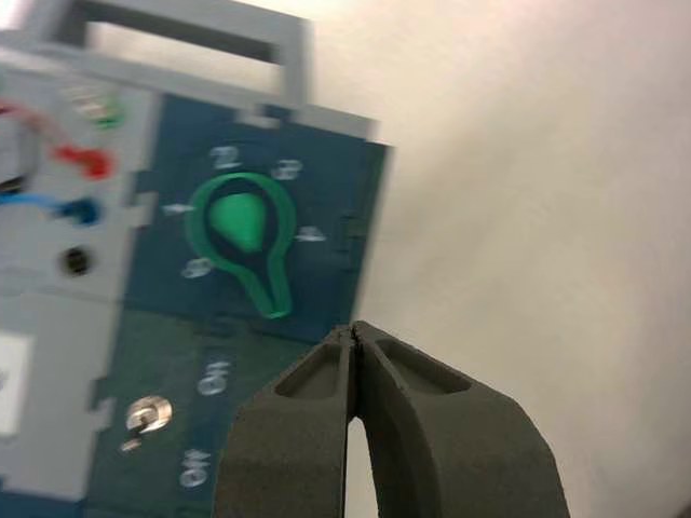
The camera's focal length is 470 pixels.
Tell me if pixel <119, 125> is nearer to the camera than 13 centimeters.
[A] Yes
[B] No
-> B
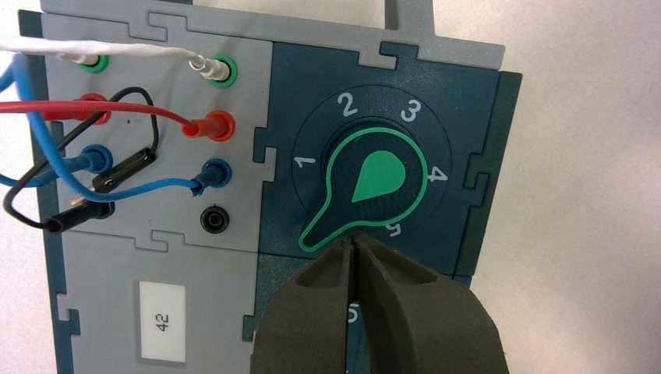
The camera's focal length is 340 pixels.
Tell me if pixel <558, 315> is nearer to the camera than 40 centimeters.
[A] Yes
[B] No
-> A
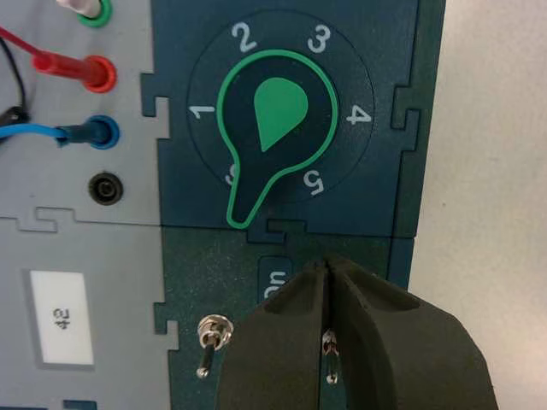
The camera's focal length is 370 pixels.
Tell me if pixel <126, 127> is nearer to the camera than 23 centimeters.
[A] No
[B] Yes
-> B
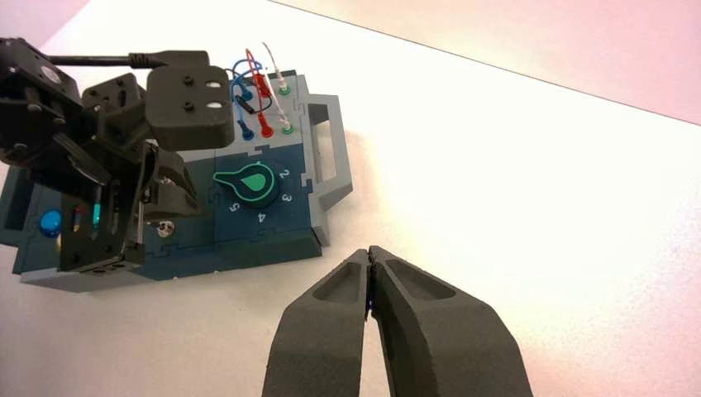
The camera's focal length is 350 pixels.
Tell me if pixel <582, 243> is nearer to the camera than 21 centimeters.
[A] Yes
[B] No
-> B
